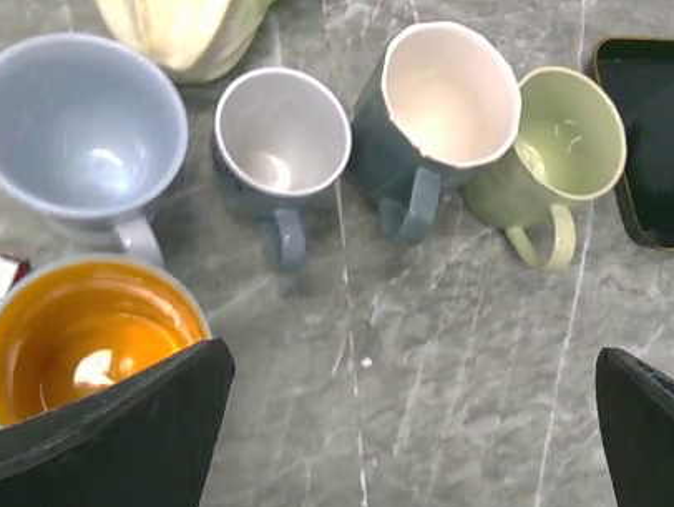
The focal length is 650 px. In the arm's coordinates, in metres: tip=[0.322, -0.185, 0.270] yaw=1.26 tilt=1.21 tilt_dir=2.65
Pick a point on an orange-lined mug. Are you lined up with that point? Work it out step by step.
Orange-lined mug: pixel (85, 323)
Where the gripper would land if it went straight down: (238, 424)
Offset right in the picture ≈ -0.085 m
Offset up in the picture ≈ 0.047 m
Picture right, in the arm's axes = (cos(yaw), sin(yaw)) = (cos(1.26), sin(1.26)) = (0.306, 0.952)
Picture up, in the arm's axes = (-sin(yaw), cos(yaw)) = (-0.952, 0.306)
Move = offset right × picture right + offset up × picture up = -0.085 × (0.306, 0.952) + 0.047 × (-0.952, 0.306) = (-0.071, -0.067) m
Target = tip + move = (0.322, -0.185) + (-0.071, -0.067) = (0.251, -0.252) m
Length of the move = √((-0.071)² + (-0.067)²) = 0.098 m
Lined up (within 0.02 m)? 0.098 ≥ 0.02, so no
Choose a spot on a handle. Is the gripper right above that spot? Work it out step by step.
Handle: pixel (407, 226)
Where the gripper would land if it went straight down: (238, 424)
Offset right in the picture ≈ 0.061 m
Offset up in the picture ≈ 0.096 m
Picture right, in the arm's axes = (cos(yaw), sin(yaw)) = (cos(1.26), sin(1.26)) = (0.306, 0.952)
Picture up, in the arm's axes = (-sin(yaw), cos(yaw)) = (-0.952, 0.306)
Move = offset right × picture right + offset up × picture up = 0.061 × (0.306, 0.952) + 0.096 × (-0.952, 0.306) = (-0.073, 0.087) m
Target = tip + move = (0.322, -0.185) + (-0.073, 0.087) = (0.249, -0.098) m
Length of the move = √((-0.073)² + 0.087²) = 0.114 m
Lined up (within 0.02 m)? 0.114 ≥ 0.02, so no
